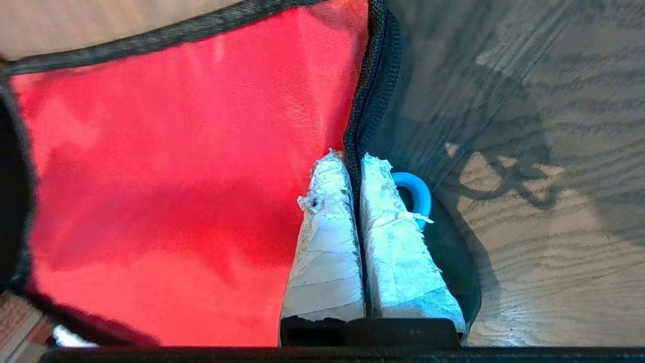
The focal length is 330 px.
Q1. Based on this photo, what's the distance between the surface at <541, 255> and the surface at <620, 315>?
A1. 8 centimeters.

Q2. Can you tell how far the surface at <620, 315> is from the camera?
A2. 23 centimeters.

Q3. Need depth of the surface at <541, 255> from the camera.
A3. 22 centimeters.

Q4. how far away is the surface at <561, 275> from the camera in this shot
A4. 23 centimeters.

